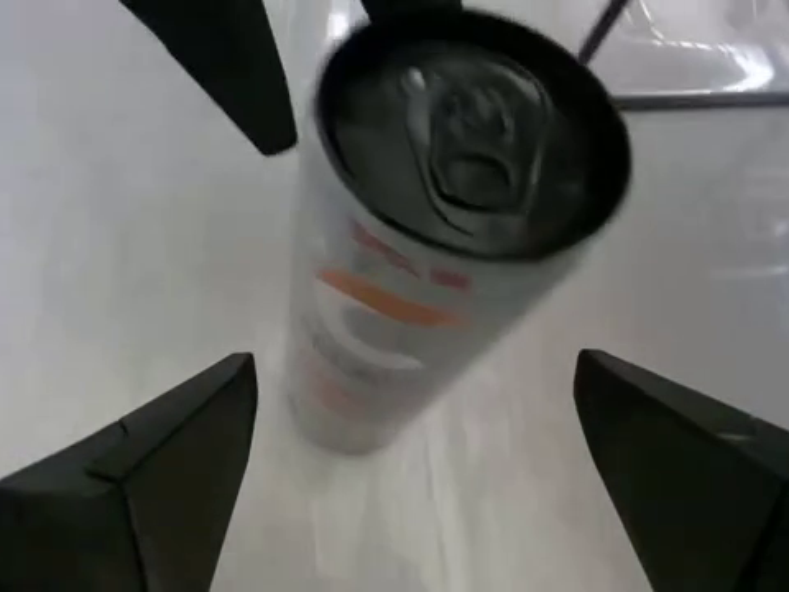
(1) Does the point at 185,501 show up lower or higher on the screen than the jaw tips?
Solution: In the photo, the point at 185,501 appears lower than the jaw tips.
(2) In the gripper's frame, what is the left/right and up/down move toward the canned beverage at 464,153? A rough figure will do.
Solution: The gripper should go 1 cm right and 5 cm up.
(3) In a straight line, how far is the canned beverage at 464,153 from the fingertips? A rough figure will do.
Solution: My estimate: 5 cm.
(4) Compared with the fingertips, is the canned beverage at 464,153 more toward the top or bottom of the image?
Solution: The canned beverage at 464,153 is nearer the top of the image than the fingertips.
